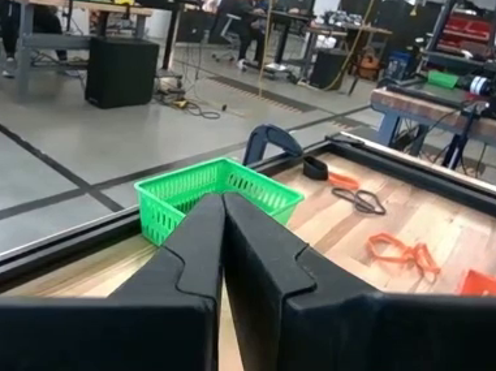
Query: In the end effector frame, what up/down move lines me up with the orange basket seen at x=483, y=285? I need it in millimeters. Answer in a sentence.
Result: Nudge it 182 mm down.
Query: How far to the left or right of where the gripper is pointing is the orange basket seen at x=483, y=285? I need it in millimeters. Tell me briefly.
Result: 242 mm right, more or less.
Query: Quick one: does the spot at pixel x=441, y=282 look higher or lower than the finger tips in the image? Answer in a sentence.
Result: In the image, the spot at pixel x=441, y=282 appears lower than the finger tips.
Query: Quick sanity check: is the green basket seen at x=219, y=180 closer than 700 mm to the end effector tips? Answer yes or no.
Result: yes
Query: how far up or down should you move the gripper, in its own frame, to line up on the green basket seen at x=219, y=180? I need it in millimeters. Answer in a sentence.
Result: The gripper should go 161 mm down.
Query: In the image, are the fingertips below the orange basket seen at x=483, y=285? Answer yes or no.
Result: No.
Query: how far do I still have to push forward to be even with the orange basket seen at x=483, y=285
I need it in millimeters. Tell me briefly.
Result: Looks like 196 mm.
